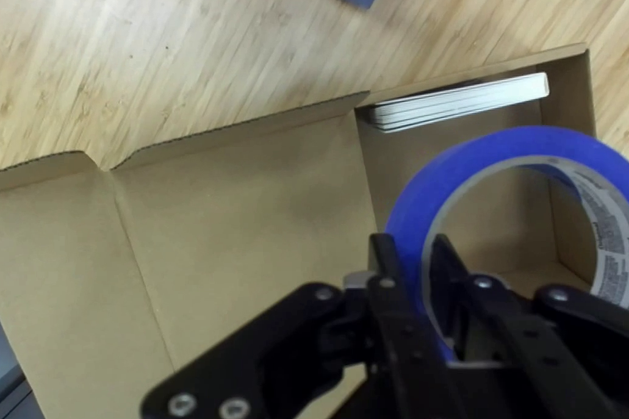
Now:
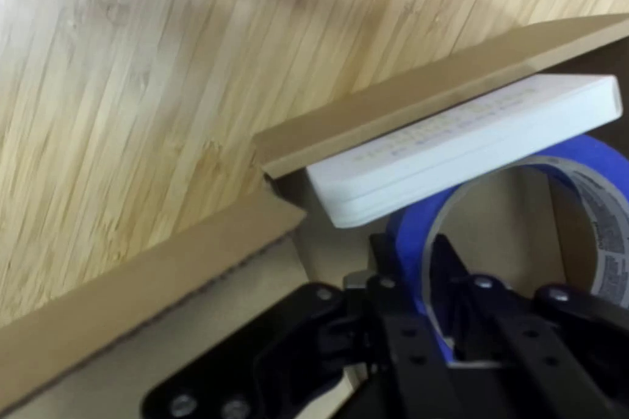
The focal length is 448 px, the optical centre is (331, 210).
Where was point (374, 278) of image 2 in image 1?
on the gripper
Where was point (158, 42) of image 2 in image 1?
[303, 37]
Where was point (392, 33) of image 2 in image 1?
[444, 48]
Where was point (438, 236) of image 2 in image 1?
on the gripper
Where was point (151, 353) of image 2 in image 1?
[279, 180]
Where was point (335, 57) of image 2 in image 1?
[405, 58]
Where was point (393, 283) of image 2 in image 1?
on the gripper
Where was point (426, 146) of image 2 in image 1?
[440, 92]
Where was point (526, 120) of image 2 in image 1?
[497, 85]
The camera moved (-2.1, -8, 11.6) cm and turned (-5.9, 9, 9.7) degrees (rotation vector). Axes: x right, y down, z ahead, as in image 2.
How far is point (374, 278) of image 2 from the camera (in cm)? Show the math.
Match in image 1: it moves with the camera, so can't triangulate
Depth by eye ≈ 13.1 cm
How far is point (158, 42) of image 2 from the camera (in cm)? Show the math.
Match in image 1: (303, 37)
Lens distortion: small
Without the rotation = (303, 37) rotated by (5.9, -9, -9.7) degrees = (193, -10)
Disparity in y = -10 − 42 = -52 px
Pixels from centre = -10 − 210 = -220 px
Depth = (focal length × move down − pixels from centre × move ahead) / disparity = (448 × (-8) − (-220) × 11.6) / (-52) = (-3584 − (-2552)) / (-52) = -1032 / (-52) = 19.8 cm
